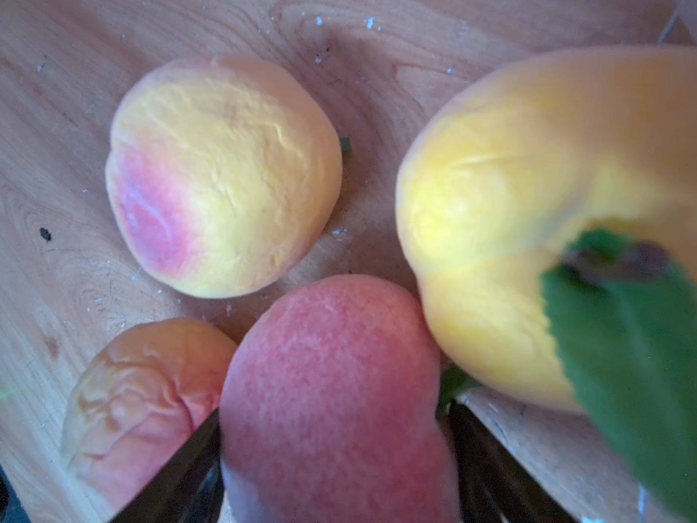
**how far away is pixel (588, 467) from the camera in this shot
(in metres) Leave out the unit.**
0.111

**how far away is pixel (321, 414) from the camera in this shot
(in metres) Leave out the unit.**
0.064

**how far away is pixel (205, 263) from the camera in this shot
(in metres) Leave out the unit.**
0.084

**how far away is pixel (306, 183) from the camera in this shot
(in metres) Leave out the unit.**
0.086

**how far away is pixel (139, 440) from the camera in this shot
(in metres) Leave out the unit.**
0.096

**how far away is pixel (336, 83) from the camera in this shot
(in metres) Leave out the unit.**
0.139

